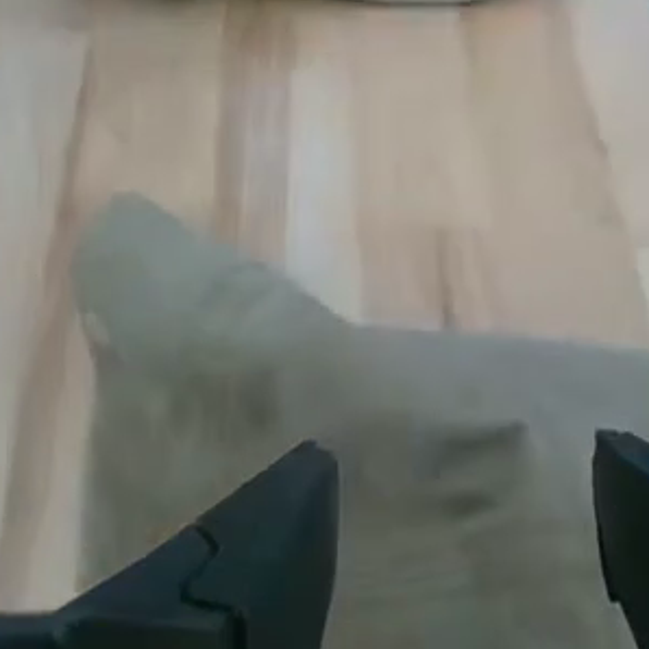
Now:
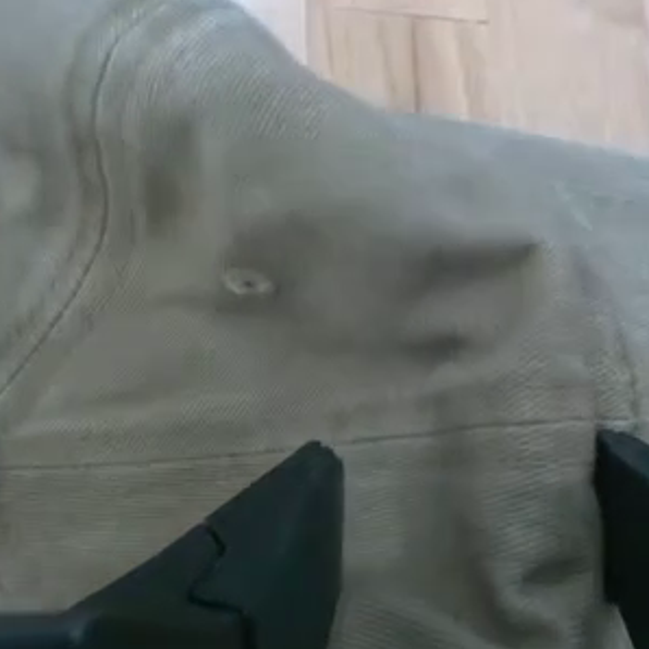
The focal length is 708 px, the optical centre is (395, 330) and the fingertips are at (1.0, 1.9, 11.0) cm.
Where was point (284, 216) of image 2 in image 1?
[339, 417]
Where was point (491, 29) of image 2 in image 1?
[500, 234]
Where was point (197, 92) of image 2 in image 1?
[275, 353]
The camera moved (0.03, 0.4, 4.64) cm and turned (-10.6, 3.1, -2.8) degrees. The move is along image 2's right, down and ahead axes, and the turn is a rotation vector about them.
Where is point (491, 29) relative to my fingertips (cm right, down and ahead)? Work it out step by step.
Match in image 1: (500, 234)
Lens distortion: small
With the camera's turn undone = (500, 234) rotated by (10.6, -3.1, 2.8) degrees = (473, 101)
Disparity in y = 101 - 29 = 72 px
Pixels from centre = 101 - 330 = -229 px
Depth = (focal length × move down - pixels from centre × move ahead) / disparity = (708 × 0.4 - (-229) × 4.64) / 72 = (283.2 - (-1062.56)) / 72 = 1345.76 / 72 = 18.7 cm
Right of the camera = (x - centre x) × depth / focal length = (491 - 395) × 18.7 / 708 = 2.5 cm
Down from the camera = (y - centre y) × depth / focal length = (29 - 330) × 18.7 / 708 = -8.0 cm
From the fingertips = (right, down, depth) - fingertips = (2.5, -8.0, 18.7) - (1.0, 1.9, 11.0) = (1.5, -9.9, 7.7) cm
Is that point where the fingertips would close? no
